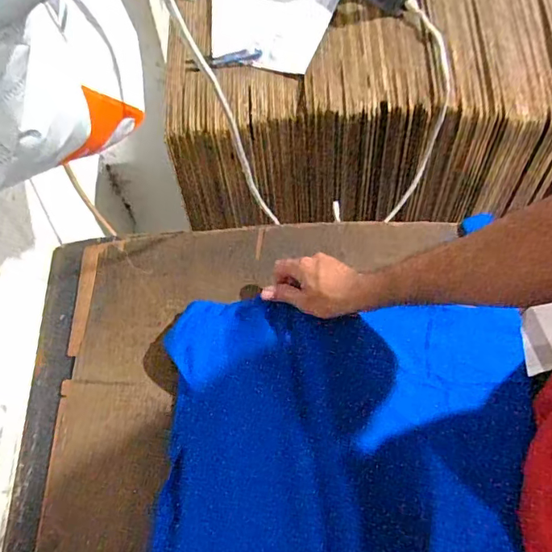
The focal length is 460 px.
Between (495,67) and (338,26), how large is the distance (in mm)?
254

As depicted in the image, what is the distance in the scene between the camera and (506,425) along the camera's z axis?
563 millimetres

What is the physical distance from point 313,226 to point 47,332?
1.368ft

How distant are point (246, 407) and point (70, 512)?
0.837ft

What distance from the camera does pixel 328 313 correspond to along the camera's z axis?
0.565 m

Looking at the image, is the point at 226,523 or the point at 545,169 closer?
the point at 226,523

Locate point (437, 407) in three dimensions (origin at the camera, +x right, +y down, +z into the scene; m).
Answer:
(0.204, 0.171, 0.578)

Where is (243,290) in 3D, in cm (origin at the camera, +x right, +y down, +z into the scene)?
(-4.8, 2.7, 66.6)

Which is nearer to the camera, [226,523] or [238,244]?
[226,523]

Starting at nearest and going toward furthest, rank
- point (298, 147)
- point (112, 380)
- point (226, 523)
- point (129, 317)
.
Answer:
1. point (226, 523)
2. point (112, 380)
3. point (129, 317)
4. point (298, 147)

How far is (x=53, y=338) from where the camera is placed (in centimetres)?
64.6

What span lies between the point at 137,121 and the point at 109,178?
21.76 inches

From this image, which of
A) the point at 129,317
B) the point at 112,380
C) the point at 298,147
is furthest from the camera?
the point at 298,147

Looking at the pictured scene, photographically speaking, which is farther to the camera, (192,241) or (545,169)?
(545,169)

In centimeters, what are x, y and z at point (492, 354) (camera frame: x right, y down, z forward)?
(27.7, 10.8, 60.4)

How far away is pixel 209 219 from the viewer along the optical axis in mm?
925

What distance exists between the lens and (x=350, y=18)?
0.861 metres

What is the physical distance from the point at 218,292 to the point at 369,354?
0.744 feet

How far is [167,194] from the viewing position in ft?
3.510

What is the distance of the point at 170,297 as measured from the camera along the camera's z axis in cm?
66.2

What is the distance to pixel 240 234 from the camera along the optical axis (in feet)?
2.308

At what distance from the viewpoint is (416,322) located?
0.612m

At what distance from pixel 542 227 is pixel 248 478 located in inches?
16.28
